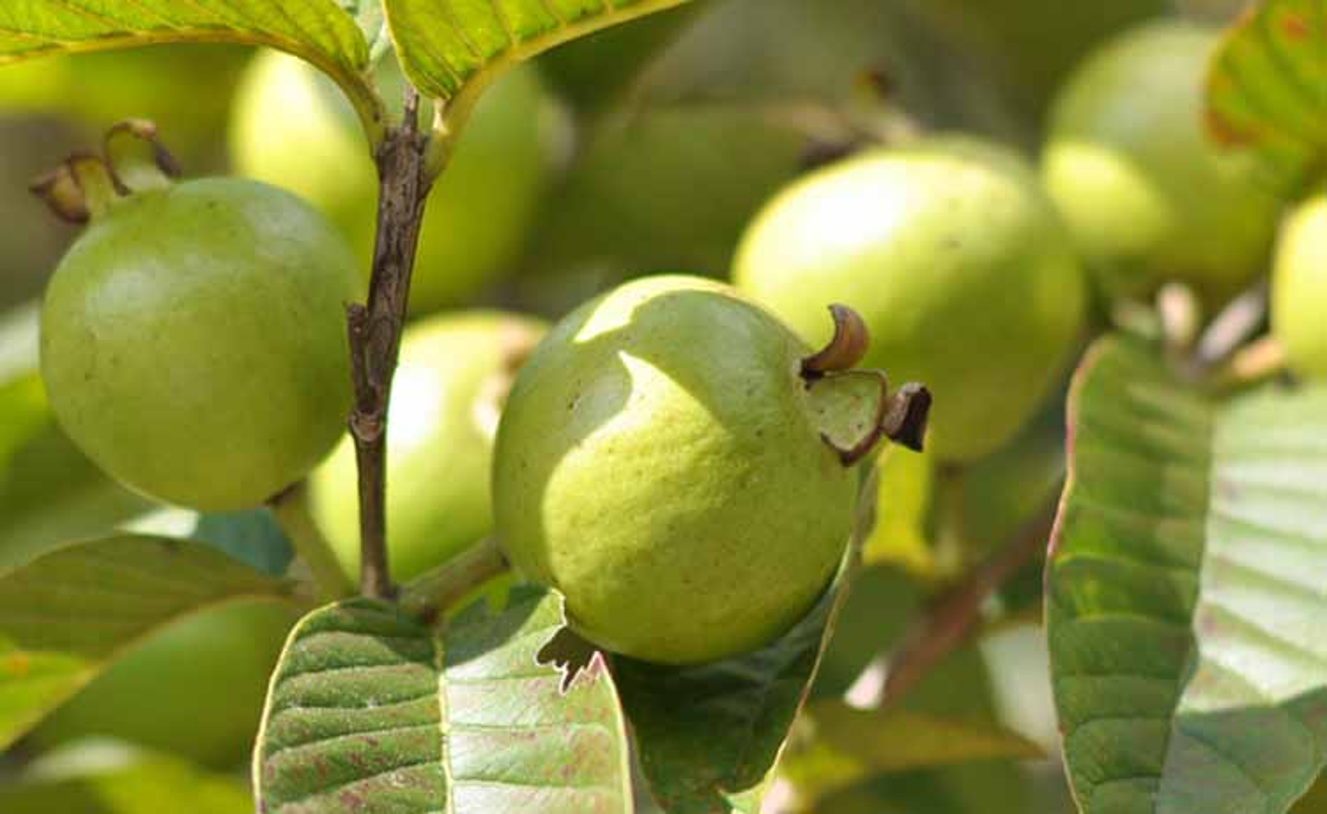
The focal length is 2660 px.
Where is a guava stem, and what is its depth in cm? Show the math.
Location: (386, 330)
Edges: (361, 591), (407, 85)
Size in the image = √((407 − 361)² + (591 − 85)²) = 508 px
Physical size ≈ 7.6 cm
Distance from the camera = focal length × physical size / size in the image = 2660 × 7.6 / 508 = 39.8 cm
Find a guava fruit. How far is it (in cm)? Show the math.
Location: (675, 471)
Edges: (625, 287), (724, 655)
Size in the image = √((724 − 625)² + (655 − 287)²) = 381 px
Physical size ≈ 5.7 cm
Distance from the camera = focal length × physical size / size in the image = 2660 × 5.7 / 381 = 39.8 cm
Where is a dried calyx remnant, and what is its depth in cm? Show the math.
Location: (848, 379)
Edges: (830, 307), (915, 450)
Size in the image = √((915 − 830)² + (450 − 307)²) = 166 px
Physical size ≈ 2.5 cm
Distance from the camera = focal length × physical size / size in the image = 2660 × 2.5 / 166 = 40.1 cm
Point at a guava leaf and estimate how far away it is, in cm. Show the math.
Location: (887, 745)
Edges: (784, 756), (1035, 744)
Size in the image = √((1035 − 784)² + (756 − 744)²) = 251 px
Physical size ≈ 4.7 cm
Distance from the camera = focal length × physical size / size in the image = 2660 × 4.7 / 251 = 49.8 cm
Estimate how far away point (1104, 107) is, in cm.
56.4
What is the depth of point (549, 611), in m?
0.40
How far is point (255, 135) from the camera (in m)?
0.58
